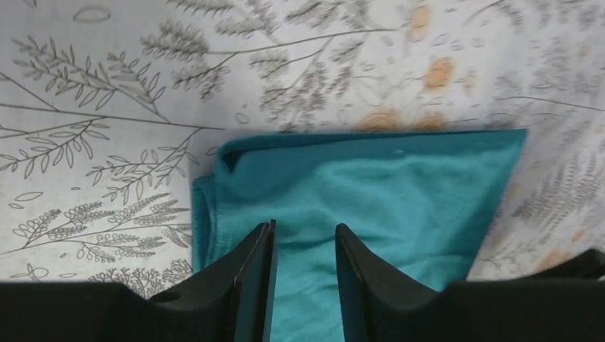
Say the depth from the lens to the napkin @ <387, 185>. 23.1 centimetres
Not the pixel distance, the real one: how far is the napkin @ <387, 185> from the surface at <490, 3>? 12.1 centimetres
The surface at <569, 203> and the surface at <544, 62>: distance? 21.1 centimetres
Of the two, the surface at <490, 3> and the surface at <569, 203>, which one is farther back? the surface at <569, 203>
